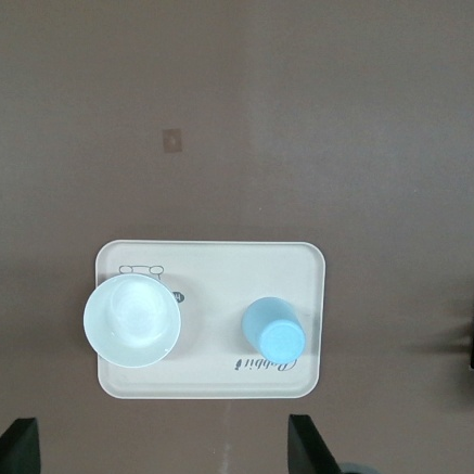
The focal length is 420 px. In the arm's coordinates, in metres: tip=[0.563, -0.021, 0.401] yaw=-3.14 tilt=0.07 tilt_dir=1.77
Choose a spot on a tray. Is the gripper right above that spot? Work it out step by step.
Tray: pixel (216, 279)
Where the gripper would land: (180, 264)
Gap right in the picture ≈ 0.048 m
Gap up in the picture ≈ -0.022 m
Picture right, in the arm's axes = (cos(yaw), sin(yaw)) = (cos(-3.14), sin(-3.14)) = (-1.000, -0.002)
Picture up, in the arm's axes = (-sin(yaw), cos(yaw)) = (0.002, -1.000)
Move = gap right × picture right + gap up × picture up = 0.048 × (-1.000, -0.002) + (-0.022) × (0.002, -1.000) = (-0.048, 0.022) m
New position = tip + move = (0.563, -0.021) + (-0.048, 0.022) = (0.515, 0.001) m
Distance to move = √((-0.048)² + 0.022²) = 0.053 m
Lined up (within 0.02 m)? 0.053 ≥ 0.02, so no
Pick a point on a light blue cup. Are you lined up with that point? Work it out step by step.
Light blue cup: pixel (271, 328)
Where the gripper would land: (180, 264)
Gap right in the picture ≈ 0.106 m
Gap up in the picture ≈ -0.064 m
Picture right, in the arm's axes = (cos(yaw), sin(yaw)) = (cos(-3.14), sin(-3.14)) = (-1.000, -0.002)
Picture up, in the arm's axes = (-sin(yaw), cos(yaw)) = (0.002, -1.000)
Move = gap right × picture right + gap up × picture up = 0.106 × (-1.000, -0.002) + (-0.064) × (0.002, -1.000) = (-0.106, 0.064) m
New position = tip + move = (0.563, -0.021) + (-0.106, 0.064) = (0.457, 0.043) m
Distance to move = √((-0.106)² + 0.064²) = 0.124 m
Lined up (within 0.02 m)? 0.124 ≥ 0.02, so no
